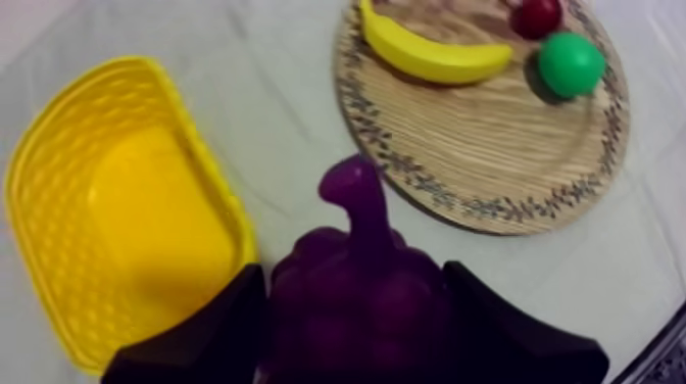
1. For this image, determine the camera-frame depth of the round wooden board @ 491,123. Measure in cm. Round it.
36 cm
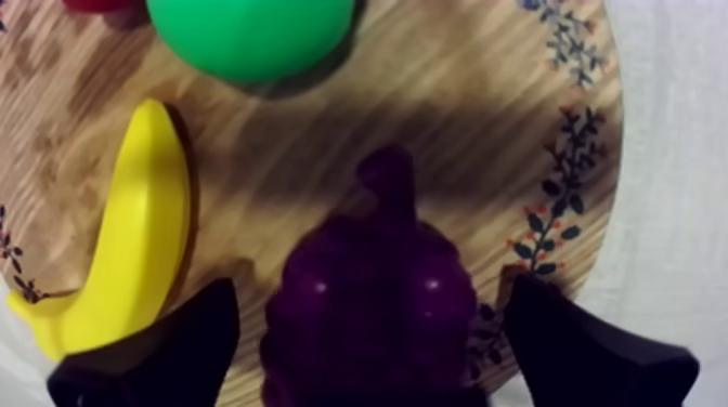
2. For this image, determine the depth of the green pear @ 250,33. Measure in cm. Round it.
9 cm
